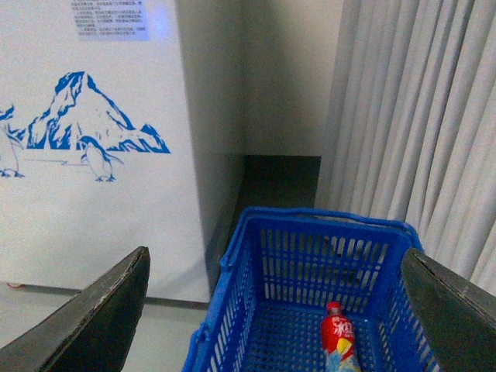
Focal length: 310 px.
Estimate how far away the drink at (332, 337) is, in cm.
57.4
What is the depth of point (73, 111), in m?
0.451
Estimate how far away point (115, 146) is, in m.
0.472
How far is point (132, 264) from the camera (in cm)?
8.7
